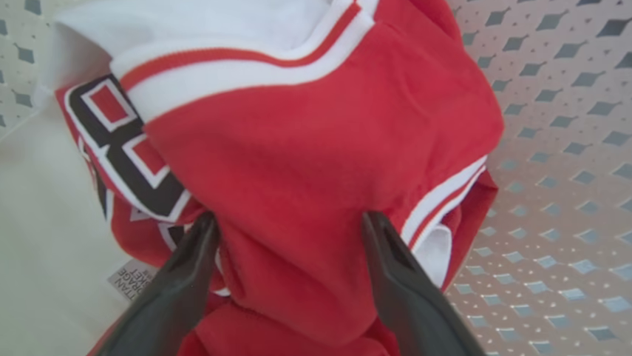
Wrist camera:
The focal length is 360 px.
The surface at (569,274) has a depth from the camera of 13 cm.
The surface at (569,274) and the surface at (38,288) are 21 cm apart.
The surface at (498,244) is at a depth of 16 cm.
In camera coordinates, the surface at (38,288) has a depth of 14 cm.
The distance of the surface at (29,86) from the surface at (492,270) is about 20 cm.
